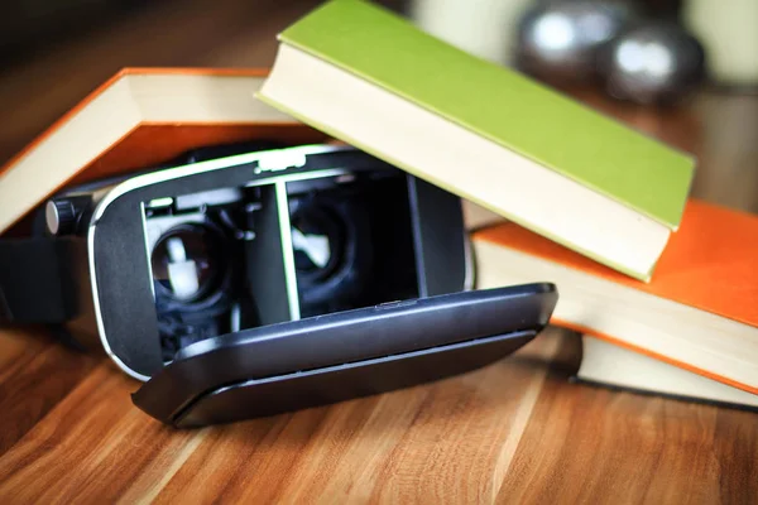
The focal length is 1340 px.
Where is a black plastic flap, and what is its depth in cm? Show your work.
Pixel: (345, 355)
Edge pixels: (137, 400), (553, 306)
Apparent size = sqrt((553 - 137)^2 + (400 - 306)^2) = 426 px
Physical size ≈ 17.5 cm
Depth = focal length * physical size / apparent size = 1340 * 17.5 / 426 = 55.0 cm
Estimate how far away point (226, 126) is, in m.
0.647
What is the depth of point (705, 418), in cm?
60.0
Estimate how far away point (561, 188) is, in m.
0.610
